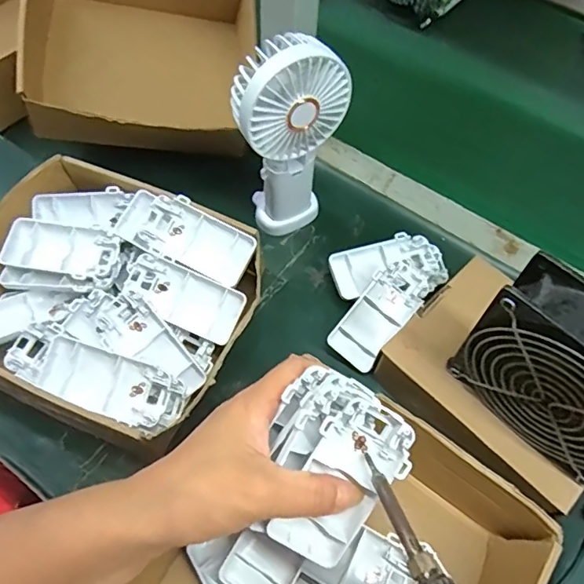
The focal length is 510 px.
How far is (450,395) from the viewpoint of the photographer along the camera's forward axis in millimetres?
379

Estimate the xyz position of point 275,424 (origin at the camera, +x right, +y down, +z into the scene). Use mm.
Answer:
(-10, 78, 298)

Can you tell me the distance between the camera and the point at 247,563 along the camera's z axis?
33.0 centimetres

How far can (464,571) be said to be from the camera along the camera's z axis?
0.366m

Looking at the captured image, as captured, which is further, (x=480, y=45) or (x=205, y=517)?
(x=480, y=45)

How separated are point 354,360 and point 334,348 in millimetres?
20

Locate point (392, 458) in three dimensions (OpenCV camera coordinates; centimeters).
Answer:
(5.6, 9.2, 28.2)

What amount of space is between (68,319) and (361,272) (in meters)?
0.251

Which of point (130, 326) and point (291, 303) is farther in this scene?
point (291, 303)

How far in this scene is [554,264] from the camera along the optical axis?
0.297 m

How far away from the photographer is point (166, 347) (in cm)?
39.5

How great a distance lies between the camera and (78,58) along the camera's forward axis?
547 millimetres

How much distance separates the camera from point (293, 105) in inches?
14.38

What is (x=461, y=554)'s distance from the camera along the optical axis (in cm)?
37.1

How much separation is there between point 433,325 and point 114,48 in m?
0.476

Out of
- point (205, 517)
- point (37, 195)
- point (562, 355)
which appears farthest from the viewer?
point (37, 195)

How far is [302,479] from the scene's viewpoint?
270 mm

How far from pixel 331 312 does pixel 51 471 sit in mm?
262

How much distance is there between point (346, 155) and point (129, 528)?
1.358 feet

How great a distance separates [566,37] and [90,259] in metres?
0.678

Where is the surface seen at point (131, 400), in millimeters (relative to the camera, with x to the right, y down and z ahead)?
(-118, 80, 372)

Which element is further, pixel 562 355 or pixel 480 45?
pixel 480 45

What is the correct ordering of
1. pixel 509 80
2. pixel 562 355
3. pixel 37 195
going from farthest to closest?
pixel 509 80 → pixel 37 195 → pixel 562 355
